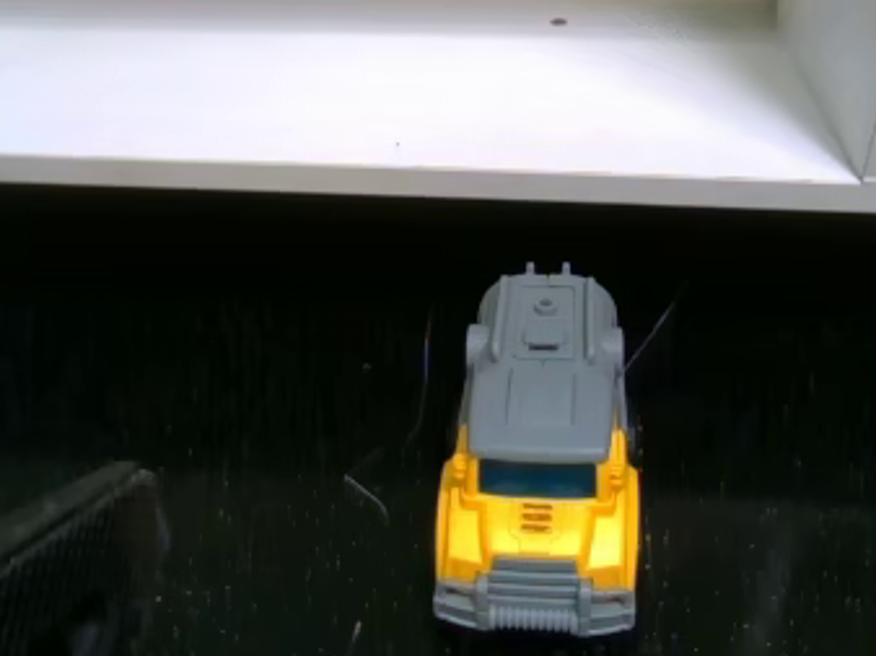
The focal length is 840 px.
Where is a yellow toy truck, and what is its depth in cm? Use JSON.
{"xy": [537, 499], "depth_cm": 23.1}
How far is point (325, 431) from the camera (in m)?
0.324
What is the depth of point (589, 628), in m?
0.230
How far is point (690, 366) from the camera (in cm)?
35.6
